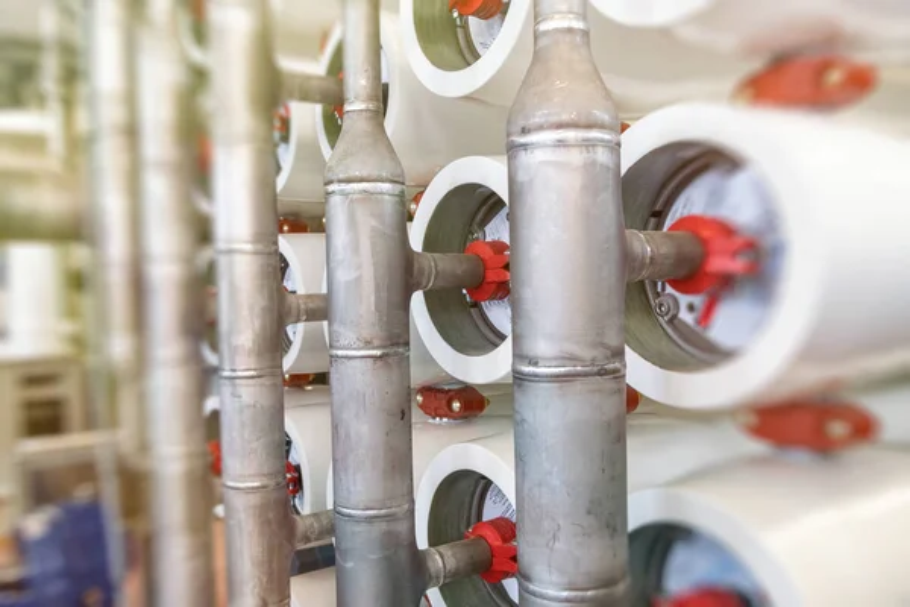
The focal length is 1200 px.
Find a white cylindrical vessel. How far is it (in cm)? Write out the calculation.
Pixel: (451, 232)
Edge pixels: (463, 160), (466, 381)
Size in the image = sqrt((466 - 463)^2 + (381 - 160)^2) = 221 px
Physical size ≈ 25.0 cm
Distance from the camera = focal length * physical size / size in the image = 1200 * 25.0 / 221 = 135.7 cm
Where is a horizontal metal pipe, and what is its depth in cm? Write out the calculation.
Pixel: (445, 270)
Edge pixels: (411, 272), (483, 270)
Size in the image = sqrt((483 - 411)^2 + (272 - 270)^2) = 72 px
Physical size ≈ 7.5 cm
Distance from the camera = focal length * physical size / size in the image = 1200 * 7.5 / 72 = 125.0 cm
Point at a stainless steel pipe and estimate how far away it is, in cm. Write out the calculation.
Pixel: (662, 255)
Edge pixels: (627, 257), (704, 254)
Size in the image = sqrt((704 - 627)^2 + (257 - 254)^2) = 77 px
Physical size ≈ 6.6 cm
Distance from the camera = focal length * physical size / size in the image = 1200 * 6.6 / 77 = 102.9 cm
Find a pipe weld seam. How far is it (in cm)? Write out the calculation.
Pixel: (567, 371)
Edge pixels: (513, 372), (624, 371)
Size in the image = sqrt((624 - 513)^2 + (372 - 371)^2) = 111 px
Physical size ≈ 9.3 cm
Distance from the camera = focal length * physical size / size in the image = 1200 * 9.3 / 111 = 100.5 cm
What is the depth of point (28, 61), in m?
0.933
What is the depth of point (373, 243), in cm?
116.7
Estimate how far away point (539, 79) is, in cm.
102.0
